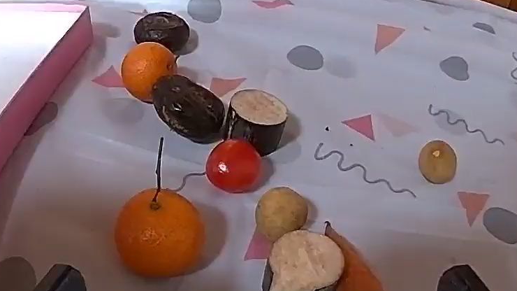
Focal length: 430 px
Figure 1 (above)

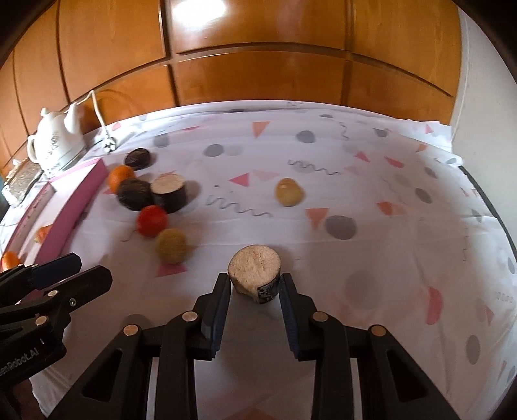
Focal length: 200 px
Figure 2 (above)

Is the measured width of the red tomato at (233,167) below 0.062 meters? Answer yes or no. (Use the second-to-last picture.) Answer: yes
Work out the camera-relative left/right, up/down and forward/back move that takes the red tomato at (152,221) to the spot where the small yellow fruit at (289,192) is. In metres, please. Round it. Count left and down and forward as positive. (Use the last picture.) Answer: -0.12, -0.03, 0.02
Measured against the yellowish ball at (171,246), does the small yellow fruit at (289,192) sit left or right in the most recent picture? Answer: right
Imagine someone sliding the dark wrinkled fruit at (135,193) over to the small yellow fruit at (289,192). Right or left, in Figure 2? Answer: right
